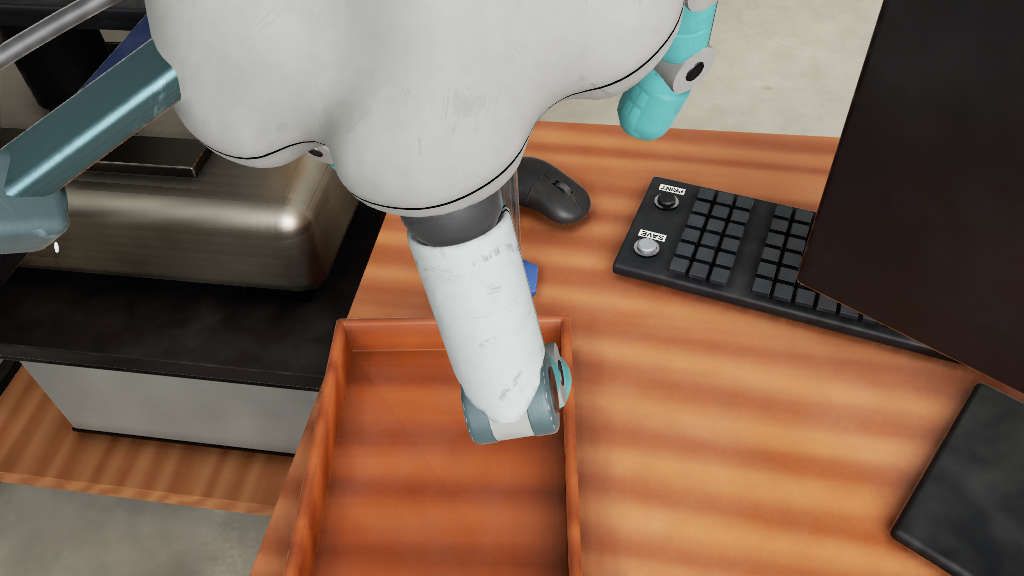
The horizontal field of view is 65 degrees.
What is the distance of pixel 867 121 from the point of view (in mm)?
486

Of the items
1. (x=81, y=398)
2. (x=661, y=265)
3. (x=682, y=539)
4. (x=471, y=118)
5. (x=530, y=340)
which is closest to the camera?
(x=471, y=118)

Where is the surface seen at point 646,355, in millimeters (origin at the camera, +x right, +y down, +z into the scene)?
(117, 59, 704)

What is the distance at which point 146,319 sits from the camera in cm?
93.4

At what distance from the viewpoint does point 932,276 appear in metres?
0.521

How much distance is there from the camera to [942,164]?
471mm

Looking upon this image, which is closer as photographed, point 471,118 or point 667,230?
point 471,118

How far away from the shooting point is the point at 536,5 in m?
0.137

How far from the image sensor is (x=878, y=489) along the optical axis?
60.9 centimetres

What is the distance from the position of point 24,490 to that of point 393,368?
1171 mm

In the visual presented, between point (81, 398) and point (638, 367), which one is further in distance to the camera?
point (81, 398)

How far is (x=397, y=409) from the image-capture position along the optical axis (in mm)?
668

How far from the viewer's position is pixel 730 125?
213.4 cm

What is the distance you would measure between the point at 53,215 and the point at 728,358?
0.609 meters

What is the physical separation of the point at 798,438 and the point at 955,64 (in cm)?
31.8

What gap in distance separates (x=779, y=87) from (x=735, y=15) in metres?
0.397

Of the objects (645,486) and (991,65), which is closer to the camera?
(991,65)

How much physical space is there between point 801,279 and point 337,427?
15.00 inches

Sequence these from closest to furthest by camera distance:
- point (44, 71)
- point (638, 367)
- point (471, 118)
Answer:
1. point (471, 118)
2. point (638, 367)
3. point (44, 71)

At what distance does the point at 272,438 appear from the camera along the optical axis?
129.9 cm

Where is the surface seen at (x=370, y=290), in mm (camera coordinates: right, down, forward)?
(-135, 2, 771)

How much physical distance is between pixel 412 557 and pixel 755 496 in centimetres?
26.0

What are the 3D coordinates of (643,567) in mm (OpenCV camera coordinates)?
(94, 200, 577)
